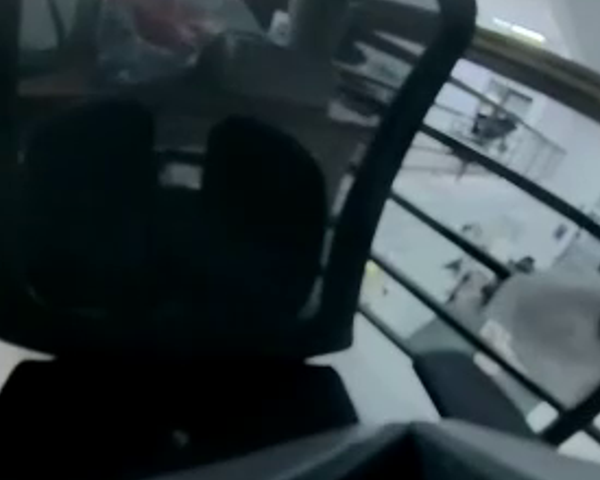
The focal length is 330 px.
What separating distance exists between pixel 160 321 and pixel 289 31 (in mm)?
334

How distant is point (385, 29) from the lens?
1.004 feet

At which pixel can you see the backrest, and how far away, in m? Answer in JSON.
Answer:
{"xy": [164, 118], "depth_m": 0.305}

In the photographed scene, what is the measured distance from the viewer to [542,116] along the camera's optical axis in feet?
12.162

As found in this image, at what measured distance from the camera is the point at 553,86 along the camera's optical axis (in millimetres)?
421

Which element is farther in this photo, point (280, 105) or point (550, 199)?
point (550, 199)

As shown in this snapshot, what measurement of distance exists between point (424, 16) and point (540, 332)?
34.3cm

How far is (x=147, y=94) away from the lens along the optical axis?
29.4cm

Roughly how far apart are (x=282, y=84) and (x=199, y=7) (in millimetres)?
105

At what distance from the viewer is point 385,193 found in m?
0.369

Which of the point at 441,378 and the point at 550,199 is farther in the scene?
the point at 550,199

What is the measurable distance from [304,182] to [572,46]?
446.4cm

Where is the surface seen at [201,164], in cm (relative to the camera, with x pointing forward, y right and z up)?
(32.6, -9.6, 7.2)

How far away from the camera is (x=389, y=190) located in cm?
36.8

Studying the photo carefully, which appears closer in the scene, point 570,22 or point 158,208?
point 158,208

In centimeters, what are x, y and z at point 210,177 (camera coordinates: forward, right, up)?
(33.2, -8.9, 6.1)

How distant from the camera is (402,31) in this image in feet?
1.014

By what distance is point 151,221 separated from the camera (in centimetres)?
33.5
